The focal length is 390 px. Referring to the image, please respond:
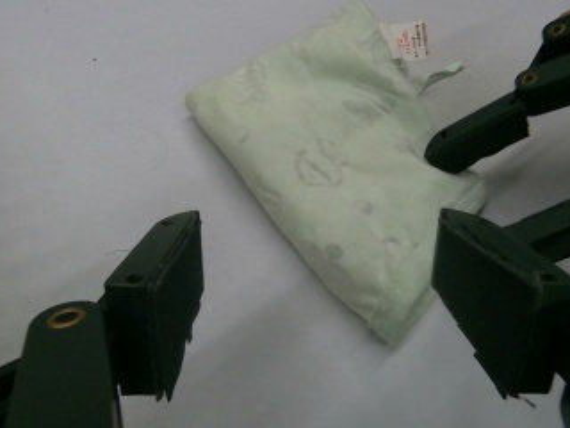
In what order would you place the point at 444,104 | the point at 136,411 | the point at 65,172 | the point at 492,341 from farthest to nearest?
the point at 444,104, the point at 65,172, the point at 136,411, the point at 492,341

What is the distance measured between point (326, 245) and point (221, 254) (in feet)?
0.142

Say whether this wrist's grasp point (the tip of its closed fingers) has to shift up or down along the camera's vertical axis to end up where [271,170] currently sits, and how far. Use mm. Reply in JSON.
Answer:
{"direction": "up", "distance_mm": 25}

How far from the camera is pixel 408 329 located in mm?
142

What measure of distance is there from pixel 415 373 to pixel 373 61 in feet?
0.459

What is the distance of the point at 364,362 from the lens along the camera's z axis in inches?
5.37

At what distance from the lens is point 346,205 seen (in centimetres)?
15.2

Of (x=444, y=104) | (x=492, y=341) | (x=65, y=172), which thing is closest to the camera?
(x=492, y=341)

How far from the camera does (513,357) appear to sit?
71 mm

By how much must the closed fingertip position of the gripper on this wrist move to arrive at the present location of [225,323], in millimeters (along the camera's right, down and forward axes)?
(-29, 32, 27)

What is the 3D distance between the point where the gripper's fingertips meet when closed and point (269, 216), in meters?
0.057

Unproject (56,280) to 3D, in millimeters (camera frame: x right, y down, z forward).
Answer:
(-87, 25, 144)

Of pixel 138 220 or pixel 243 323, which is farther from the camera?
pixel 138 220

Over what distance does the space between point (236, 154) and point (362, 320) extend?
8.7 centimetres

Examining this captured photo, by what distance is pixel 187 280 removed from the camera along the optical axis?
0.087 metres

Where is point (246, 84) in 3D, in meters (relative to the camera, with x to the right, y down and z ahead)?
(-0.019, -0.062, 0.186)

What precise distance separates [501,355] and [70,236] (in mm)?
154

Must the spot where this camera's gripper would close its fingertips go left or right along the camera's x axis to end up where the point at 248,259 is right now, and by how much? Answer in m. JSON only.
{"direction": "left", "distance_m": 0.022}

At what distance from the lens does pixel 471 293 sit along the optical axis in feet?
0.271

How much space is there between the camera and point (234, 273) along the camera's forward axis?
15.2 centimetres

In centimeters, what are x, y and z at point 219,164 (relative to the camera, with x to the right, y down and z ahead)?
(-3.1, -2.3, 18.3)

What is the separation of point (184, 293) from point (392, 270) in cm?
8.0

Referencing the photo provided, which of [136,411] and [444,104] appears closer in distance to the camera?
[136,411]

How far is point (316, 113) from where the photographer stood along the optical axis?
179 mm

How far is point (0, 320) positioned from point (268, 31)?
0.216 m

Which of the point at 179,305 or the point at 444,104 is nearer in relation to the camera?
the point at 179,305

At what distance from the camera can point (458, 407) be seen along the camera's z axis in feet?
0.428
